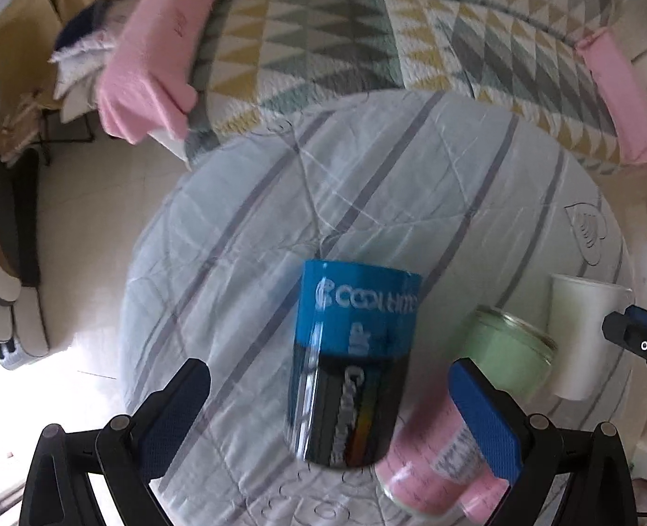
<question>How far into the scene is pixel 236,110, counting from the camera, in inches?</question>
<answer>21.5</answer>
<question>How far into the scene is pixel 99,258, counting from the camera, in inches?</question>
<answer>36.2</answer>
<question>How far into the scene is pixel 334,292, counting from the camera, in inches?</question>
<answer>5.2</answer>
<question>How far into the scene is pixel 553,377, counting from the camera, in inches?</question>
<answer>5.9</answer>
<question>How far into the scene is pixel 329,387, counting from the camera, in inches?</question>
<answer>5.0</answer>
<question>How far into the scene is pixel 440,343, counting from the camera, in inches?</question>
<answer>7.2</answer>
